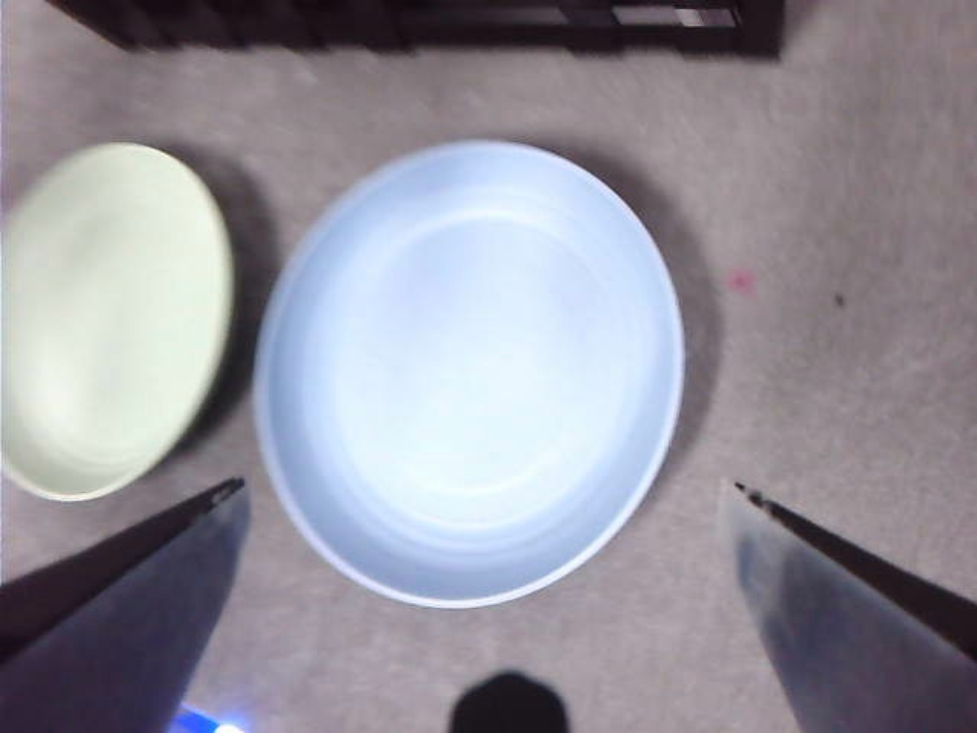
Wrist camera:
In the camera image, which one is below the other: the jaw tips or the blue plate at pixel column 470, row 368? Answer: The jaw tips
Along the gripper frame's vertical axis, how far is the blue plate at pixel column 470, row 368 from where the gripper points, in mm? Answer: Down 45 mm
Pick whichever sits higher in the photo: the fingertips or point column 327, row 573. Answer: The fingertips
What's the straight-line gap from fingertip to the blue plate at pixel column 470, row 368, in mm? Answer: Approx. 188 mm
